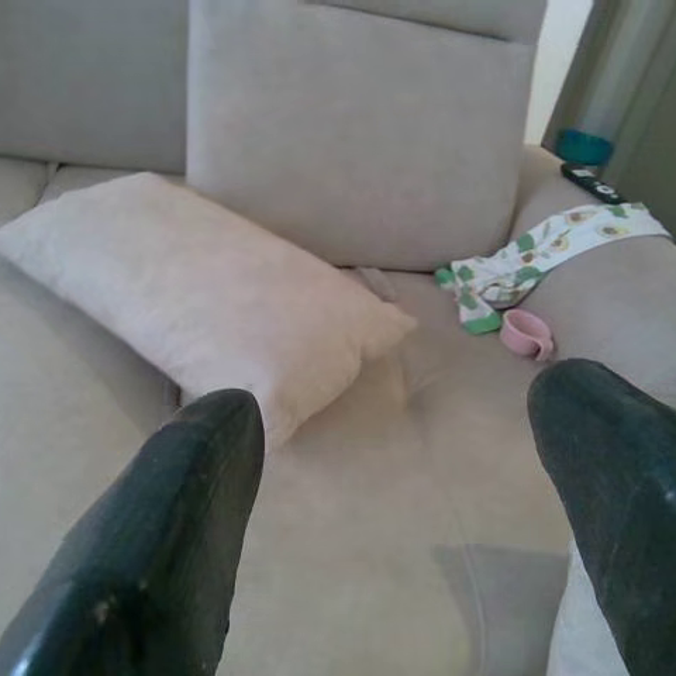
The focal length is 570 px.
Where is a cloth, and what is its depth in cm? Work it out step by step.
Pixel: (487, 285)
Edges: (457, 305), (640, 205)
Span in the image = √((640 - 457)² + (305 - 205)²) = 209 px
Real span ≈ 37.5 cm
Depth = focal length · real span / span in the image = 570 · 37.5 / 209 = 102.3 cm
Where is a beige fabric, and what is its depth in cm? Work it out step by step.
Pixel: (359, 133)
Edges: (190, 116), (519, 159)
Span in the image = √((519 - 190)² + (159 - 116)²) = 332 px
Real span ≈ 57.6 cm
Depth = focal length · real span / span in the image = 570 · 57.6 / 332 = 98.9 cm
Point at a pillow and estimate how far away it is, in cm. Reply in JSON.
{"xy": [218, 302], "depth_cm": 64.7}
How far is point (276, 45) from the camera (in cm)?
87.4
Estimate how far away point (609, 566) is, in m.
0.077
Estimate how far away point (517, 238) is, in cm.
102.5
